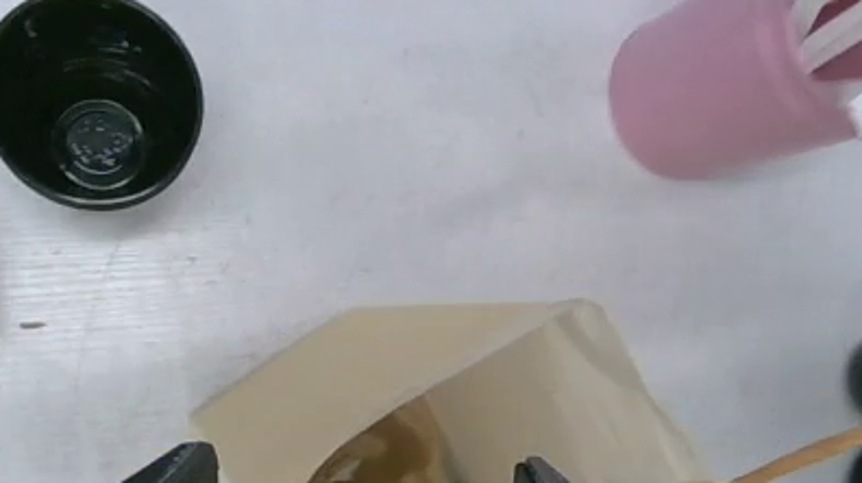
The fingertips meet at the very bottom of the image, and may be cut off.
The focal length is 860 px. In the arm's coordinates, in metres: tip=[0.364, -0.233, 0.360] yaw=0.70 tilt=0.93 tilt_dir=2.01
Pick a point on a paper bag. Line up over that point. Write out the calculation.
Paper bag: pixel (440, 425)
Where the gripper would land: (188, 399)
Gap right in the image: about 0.132 m
Gap up in the image: about -0.014 m
Image right, in the arm's axes = (cos(yaw), sin(yaw)) = (cos(0.70), sin(0.70)) = (0.765, 0.644)
Image up, in the arm's axes = (-sin(yaw), cos(yaw)) = (-0.644, 0.765)
Move = gap right * image right + gap up * image up = 0.132 * (0.765, 0.644) + (-0.014) * (-0.644, 0.765) = (0.110, 0.074) m
New position = tip + move = (0.364, -0.233) + (0.110, 0.074) = (0.474, -0.159) m
Length of the move = sqrt(0.110^2 + 0.074^2) = 0.133 m
Already lined up (within 0.02 m)? 0.133 >= 0.02, so no
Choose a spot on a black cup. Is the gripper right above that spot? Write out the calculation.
Black cup: pixel (92, 105)
Where the gripper would land: (188, 399)
Gap right in the image: about -0.051 m
Gap up in the image: about 0.153 m
Image right, in the arm's axes = (cos(yaw), sin(yaw)) = (cos(0.70), sin(0.70)) = (0.765, 0.644)
Image up, in the arm's axes = (-sin(yaw), cos(yaw)) = (-0.644, 0.765)
Move = gap right * image right + gap up * image up = -0.051 * (0.765, 0.644) + 0.153 * (-0.644, 0.765) = (-0.138, 0.084) m
New position = tip + move = (0.364, -0.233) + (-0.138, 0.084) = (0.226, -0.149) m
Length of the move = sqrt((-0.138)^2 + 0.084^2) = 0.162 m
Lined up (within 0.02 m)? 0.162 >= 0.02, so no
